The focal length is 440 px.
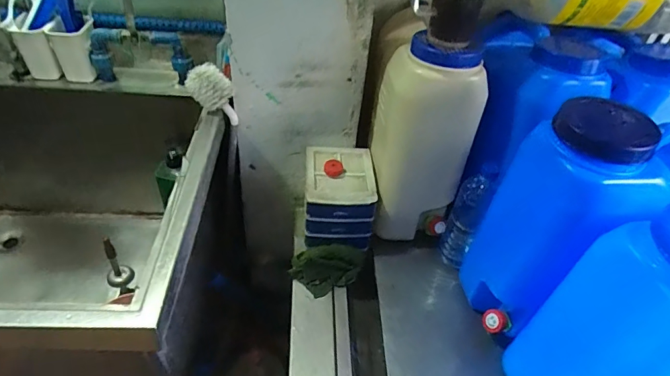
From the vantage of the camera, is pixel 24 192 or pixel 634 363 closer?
pixel 634 363

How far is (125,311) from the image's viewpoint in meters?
0.543

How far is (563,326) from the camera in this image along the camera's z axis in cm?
59.4

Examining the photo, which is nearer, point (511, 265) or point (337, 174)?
point (511, 265)

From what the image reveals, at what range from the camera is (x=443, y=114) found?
2.357 ft

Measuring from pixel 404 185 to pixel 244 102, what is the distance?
1.174 feet

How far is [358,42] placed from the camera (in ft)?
2.517

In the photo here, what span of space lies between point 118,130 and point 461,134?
0.931m

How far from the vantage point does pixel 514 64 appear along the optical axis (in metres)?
0.800

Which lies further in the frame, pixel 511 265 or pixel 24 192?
pixel 24 192

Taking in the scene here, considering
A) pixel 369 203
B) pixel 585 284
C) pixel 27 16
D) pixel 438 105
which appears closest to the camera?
pixel 585 284

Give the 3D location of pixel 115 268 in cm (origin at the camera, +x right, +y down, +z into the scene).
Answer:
(-45.0, 16.4, 89.9)

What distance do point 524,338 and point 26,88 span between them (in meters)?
1.169

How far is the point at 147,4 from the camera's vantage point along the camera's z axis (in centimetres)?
111.5

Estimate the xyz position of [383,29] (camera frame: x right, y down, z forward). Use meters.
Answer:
(0.100, -0.327, 0.902)

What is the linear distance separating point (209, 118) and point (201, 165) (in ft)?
0.557

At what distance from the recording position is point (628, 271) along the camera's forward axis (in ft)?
1.605

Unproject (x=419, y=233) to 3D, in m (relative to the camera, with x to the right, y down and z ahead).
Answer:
(0.185, 0.100, 0.954)

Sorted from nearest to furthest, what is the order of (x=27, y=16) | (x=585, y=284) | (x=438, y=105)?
(x=585, y=284), (x=438, y=105), (x=27, y=16)

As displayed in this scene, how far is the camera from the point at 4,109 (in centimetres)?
106.1

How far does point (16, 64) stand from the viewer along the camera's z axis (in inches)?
39.15

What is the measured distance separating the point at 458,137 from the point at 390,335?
37.7 centimetres

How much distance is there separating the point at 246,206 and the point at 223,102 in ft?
0.956
